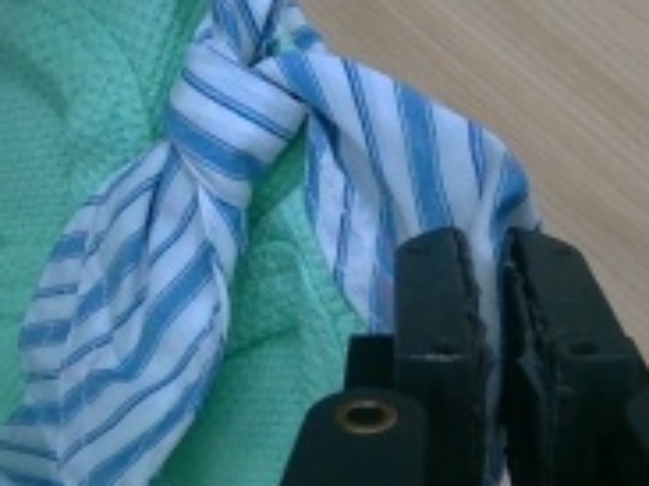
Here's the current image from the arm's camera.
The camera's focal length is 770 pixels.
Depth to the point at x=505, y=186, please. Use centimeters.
8.7 centimeters
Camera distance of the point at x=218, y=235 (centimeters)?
10.4 centimeters
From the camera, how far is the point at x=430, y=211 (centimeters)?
9.1 centimeters
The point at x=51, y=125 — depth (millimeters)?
130 millimeters
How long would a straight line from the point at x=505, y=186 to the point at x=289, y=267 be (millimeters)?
34 millimeters
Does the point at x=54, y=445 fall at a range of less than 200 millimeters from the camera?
Yes
